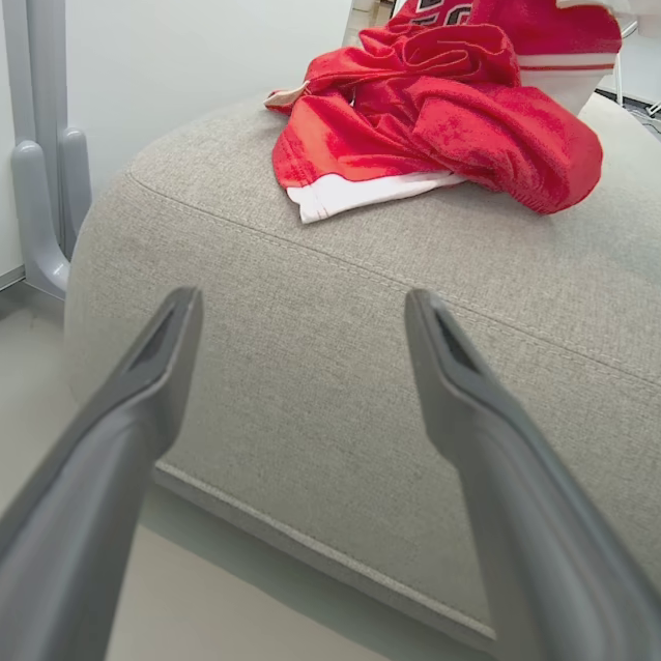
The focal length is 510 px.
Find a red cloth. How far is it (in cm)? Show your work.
Pixel: (419, 118)
Edge pixels: (307, 74), (610, 63)
Size in pixels = sqrt((610 - 307)**2 + (74 - 63)**2) = 303 px
True size ~ 21.0 cm
Depth = focal length * true size / size in pixels = 510 * 21.0 / 303 = 35.3 cm
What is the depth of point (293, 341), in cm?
30.5
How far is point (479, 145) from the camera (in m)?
0.31
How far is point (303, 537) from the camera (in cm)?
37.6
